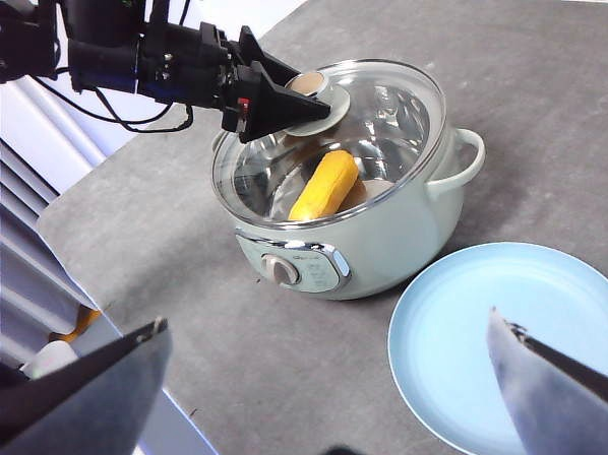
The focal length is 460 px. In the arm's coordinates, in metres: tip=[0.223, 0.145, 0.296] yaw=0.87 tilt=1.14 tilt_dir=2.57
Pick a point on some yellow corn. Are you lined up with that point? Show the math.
Yellow corn: pixel (325, 186)
Spot straight below the gripper: below the image
Offset right in the image ≈ -0.059 m
Offset up in the image ≈ 0.303 m
Image right, in the arm's axes = (cos(yaw), sin(yaw)) = (cos(0.87), sin(0.87)) = (0.645, 0.764)
Image up, in the arm's axes = (-sin(yaw), cos(yaw)) = (-0.764, 0.645)
Move = offset right * image right + offset up * image up = -0.059 * (0.645, 0.764) + 0.303 * (-0.764, 0.645) = (-0.270, 0.150) m
New position = tip + move = (0.223, 0.145) + (-0.270, 0.150) = (-0.047, 0.295) m
Length of the move = sqrt((-0.270)^2 + 0.150^2) = 0.309 m
Lined up (within 0.02 m)? 0.309 >= 0.02, so no
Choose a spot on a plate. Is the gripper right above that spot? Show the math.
Plate: pixel (463, 340)
Spot straight below the gripper: below the image
Offset right in the image ≈ 0.051 m
Offset up in the image ≈ 0.148 m
Image right, in the arm's axes = (cos(yaw), sin(yaw)) = (cos(0.87), sin(0.87)) = (0.645, 0.764)
Image up, in the arm's axes = (-sin(yaw), cos(yaw)) = (-0.764, 0.645)
Move = offset right * image right + offset up * image up = 0.051 * (0.645, 0.764) + 0.148 * (-0.764, 0.645) = (-0.080, 0.134) m
New position = tip + move = (0.223, 0.145) + (-0.080, 0.134) = (0.143, 0.279) m
Length of the move = sqrt((-0.080)^2 + 0.134^2) = 0.156 m
Lined up (within 0.02 m)? 0.156 >= 0.02, so no
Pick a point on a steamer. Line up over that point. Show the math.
Steamer: pixel (386, 244)
Spot straight below the gripper: below the image
Offset right in the image ≈ -0.001 m
Offset up in the image ≈ 0.206 m
Image right, in the arm's axes = (cos(yaw), sin(yaw)) = (cos(0.87), sin(0.87)) = (0.645, 0.764)
Image up, in the arm's axes = (-sin(yaw), cos(yaw)) = (-0.764, 0.645)
Move = offset right * image right + offset up * image up = -0.001 * (0.645, 0.764) + 0.206 * (-0.764, 0.645) = (-0.158, 0.132) m
New position = tip + move = (0.223, 0.145) + (-0.158, 0.132) = (0.065, 0.277) m
Length of the move = sqrt((-0.158)^2 + 0.132^2) = 0.206 m
Lined up already (within 0.02 m)? 0.206 >= 0.02, so no
